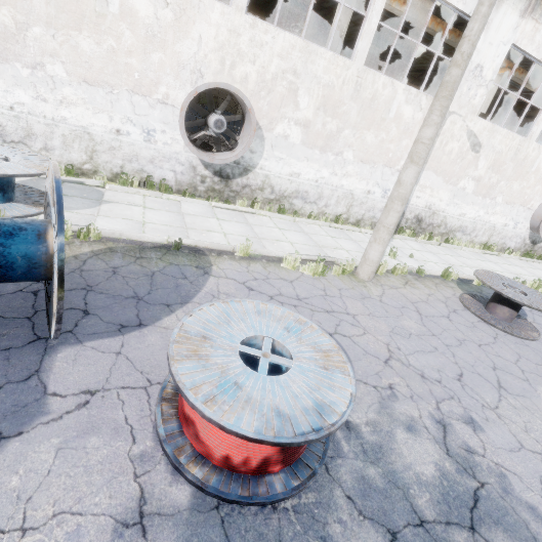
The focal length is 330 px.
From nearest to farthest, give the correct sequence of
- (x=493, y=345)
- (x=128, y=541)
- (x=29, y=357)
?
1. (x=128, y=541)
2. (x=29, y=357)
3. (x=493, y=345)

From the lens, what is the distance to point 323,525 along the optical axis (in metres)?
3.23

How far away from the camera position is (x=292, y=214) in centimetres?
1222

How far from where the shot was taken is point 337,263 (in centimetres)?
910

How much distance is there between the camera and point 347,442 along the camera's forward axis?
13.5ft

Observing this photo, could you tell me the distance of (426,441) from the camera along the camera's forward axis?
4.47 metres

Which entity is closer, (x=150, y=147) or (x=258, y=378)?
(x=258, y=378)

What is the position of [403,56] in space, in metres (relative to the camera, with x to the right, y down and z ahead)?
(10.59, -17.18, 24.85)

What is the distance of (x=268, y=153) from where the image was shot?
10.7 metres

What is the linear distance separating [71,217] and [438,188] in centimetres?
1355

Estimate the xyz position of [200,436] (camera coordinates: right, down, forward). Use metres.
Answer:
(-0.69, 1.61, 3.36)

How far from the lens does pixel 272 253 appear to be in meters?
8.27

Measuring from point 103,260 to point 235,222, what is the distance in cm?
435

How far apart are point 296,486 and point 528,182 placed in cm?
1833

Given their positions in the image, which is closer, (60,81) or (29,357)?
(29,357)

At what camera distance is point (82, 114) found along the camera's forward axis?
28.3 feet

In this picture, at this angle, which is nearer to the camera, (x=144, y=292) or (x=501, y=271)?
(x=144, y=292)

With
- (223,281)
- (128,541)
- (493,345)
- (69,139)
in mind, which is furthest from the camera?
(69,139)

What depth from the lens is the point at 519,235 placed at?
1725 centimetres

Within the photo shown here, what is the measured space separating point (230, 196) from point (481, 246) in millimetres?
12668

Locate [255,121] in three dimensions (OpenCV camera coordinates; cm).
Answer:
(-45, -446, 944)

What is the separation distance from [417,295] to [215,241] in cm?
553

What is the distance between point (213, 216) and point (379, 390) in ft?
21.5
